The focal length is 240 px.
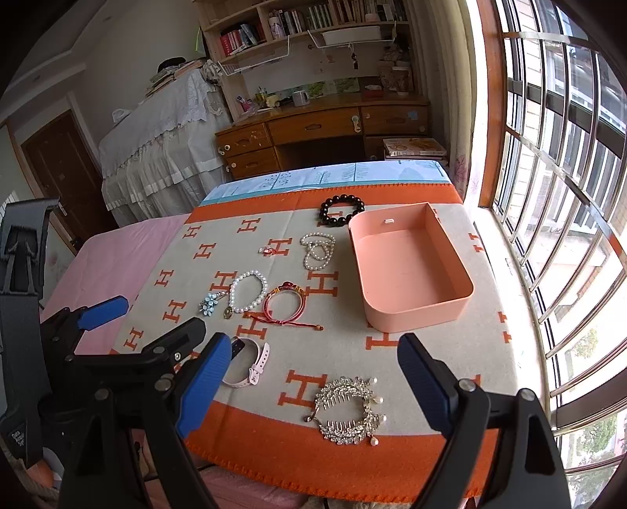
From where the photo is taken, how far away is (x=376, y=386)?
227 mm

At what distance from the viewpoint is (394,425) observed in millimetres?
194

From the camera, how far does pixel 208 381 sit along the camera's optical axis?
86 millimetres

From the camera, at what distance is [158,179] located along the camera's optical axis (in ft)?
4.447

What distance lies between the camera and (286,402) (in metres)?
0.237

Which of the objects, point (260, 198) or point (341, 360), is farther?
point (260, 198)

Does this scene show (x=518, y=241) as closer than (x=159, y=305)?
No

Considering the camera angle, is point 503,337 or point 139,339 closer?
point 503,337

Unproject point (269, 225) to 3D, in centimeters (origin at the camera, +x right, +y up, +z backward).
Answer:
(-8.9, 8.8, -46.8)

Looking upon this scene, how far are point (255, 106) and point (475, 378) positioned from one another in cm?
180.3

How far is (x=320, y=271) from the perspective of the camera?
1.167ft

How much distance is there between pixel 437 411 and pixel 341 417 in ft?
0.588

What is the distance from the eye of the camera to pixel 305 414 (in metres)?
0.224

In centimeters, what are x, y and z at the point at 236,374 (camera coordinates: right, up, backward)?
(-9.8, -13.2, -27.2)

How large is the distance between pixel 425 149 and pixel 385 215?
69.6 cm

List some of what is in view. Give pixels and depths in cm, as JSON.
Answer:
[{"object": "silver hair comb", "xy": [348, 409], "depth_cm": 21.7}]

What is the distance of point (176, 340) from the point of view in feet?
0.397

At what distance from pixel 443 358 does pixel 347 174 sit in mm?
469
